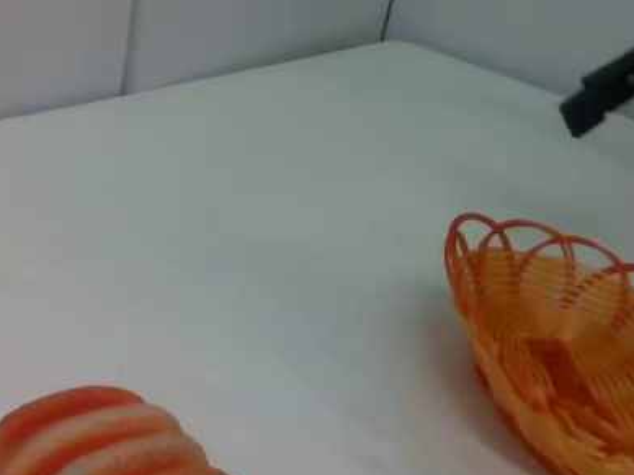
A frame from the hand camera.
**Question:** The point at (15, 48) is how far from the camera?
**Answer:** 53.2 cm

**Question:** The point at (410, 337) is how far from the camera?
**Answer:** 43.1 cm

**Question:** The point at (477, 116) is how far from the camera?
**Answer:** 75.0 cm

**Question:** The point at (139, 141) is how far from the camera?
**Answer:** 56.4 cm

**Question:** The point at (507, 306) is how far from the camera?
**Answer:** 42.8 cm

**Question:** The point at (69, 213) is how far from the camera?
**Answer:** 46.7 cm

